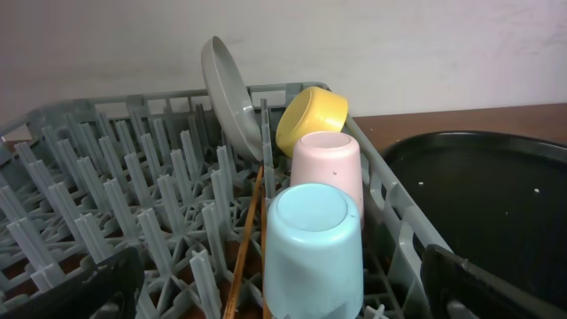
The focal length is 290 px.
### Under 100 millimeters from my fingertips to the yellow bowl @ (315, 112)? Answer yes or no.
No

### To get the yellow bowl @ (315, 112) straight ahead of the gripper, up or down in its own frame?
Down

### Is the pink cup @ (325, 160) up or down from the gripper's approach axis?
Down

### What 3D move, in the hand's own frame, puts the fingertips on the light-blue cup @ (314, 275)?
Right by 18 millimeters, down by 57 millimeters, forward by 46 millimeters

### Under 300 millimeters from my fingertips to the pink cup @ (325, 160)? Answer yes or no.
Yes

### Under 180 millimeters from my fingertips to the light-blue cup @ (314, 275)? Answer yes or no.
Yes

